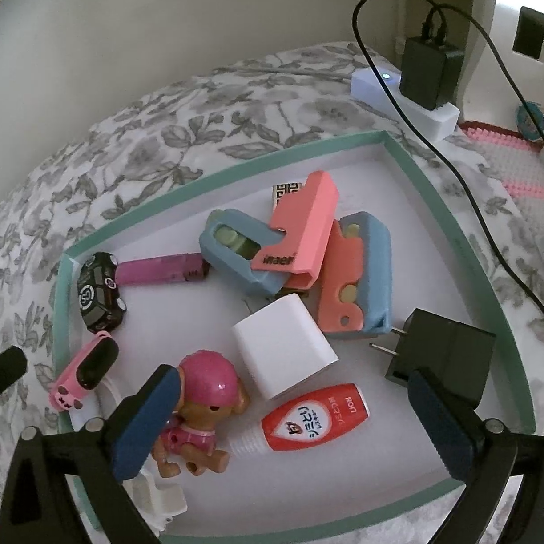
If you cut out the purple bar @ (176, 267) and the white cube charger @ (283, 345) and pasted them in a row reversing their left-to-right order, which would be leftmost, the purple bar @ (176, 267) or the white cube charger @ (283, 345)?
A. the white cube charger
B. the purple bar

A

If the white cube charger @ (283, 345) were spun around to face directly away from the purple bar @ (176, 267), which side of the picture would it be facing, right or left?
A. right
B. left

A

